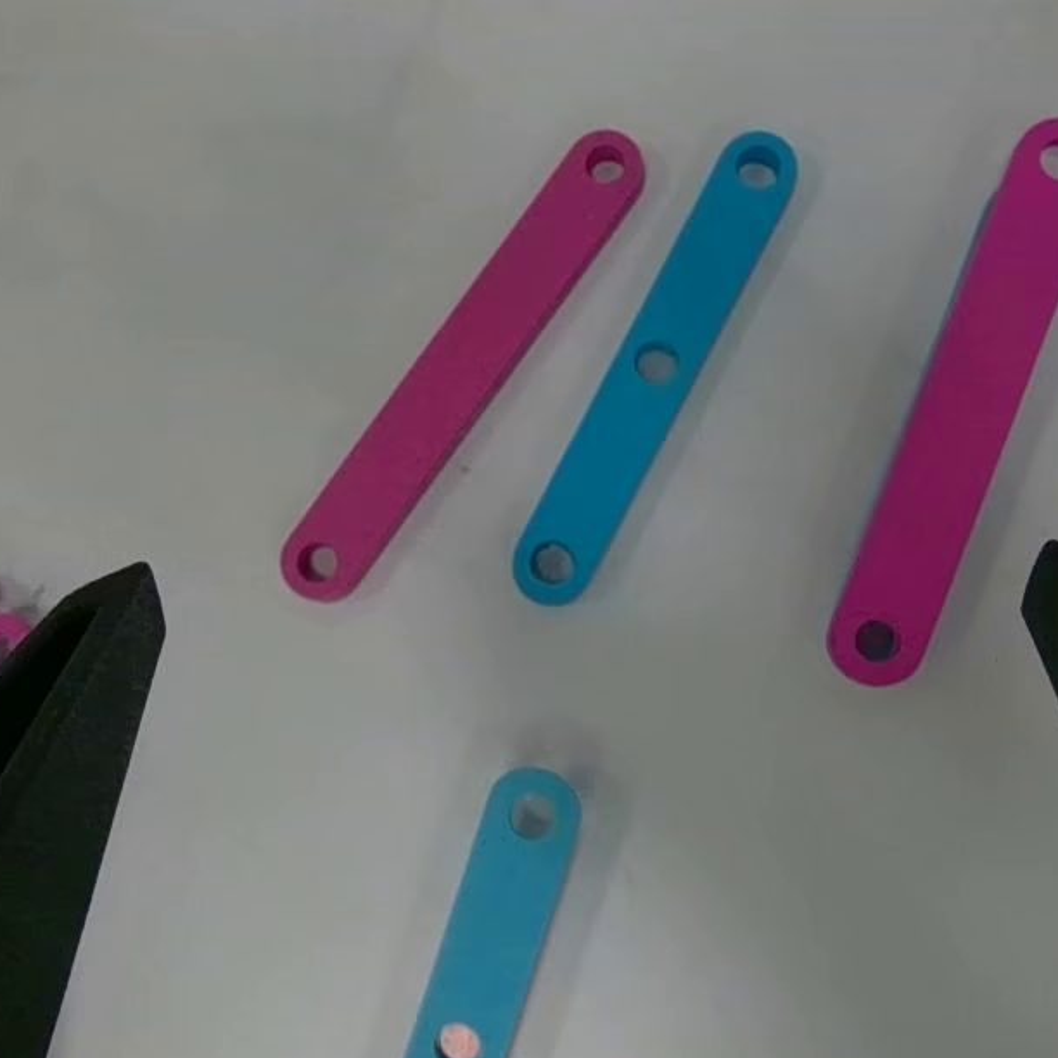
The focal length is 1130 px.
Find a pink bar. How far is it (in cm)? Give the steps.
Position in the image: (1041, 208)
Opposite edges: (923, 384), (1013, 418)
Span in pixels = sqrt((1013 - 923)^2 + (418 - 384)^2) = 96 px
Real span: about 2.0 cm
Distance = focal length * real span / span in pixels = 1130 * 2.0 / 96 = 23.5 cm
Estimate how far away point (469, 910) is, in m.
0.234
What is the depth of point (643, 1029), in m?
0.239
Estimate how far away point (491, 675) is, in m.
0.251
